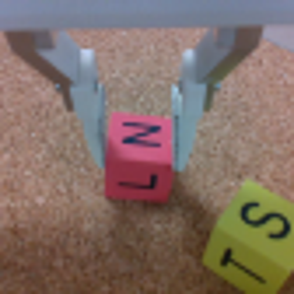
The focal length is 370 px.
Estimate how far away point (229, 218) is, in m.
0.160
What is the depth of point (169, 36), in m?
0.325
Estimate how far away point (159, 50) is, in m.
0.308
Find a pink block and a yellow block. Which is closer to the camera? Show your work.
Pink block: pixel (138, 152), depth ≈ 18.3 cm
Yellow block: pixel (250, 246), depth ≈ 15.3 cm
Depths: 15.3 < 18.3
Closer to the camera: yellow block
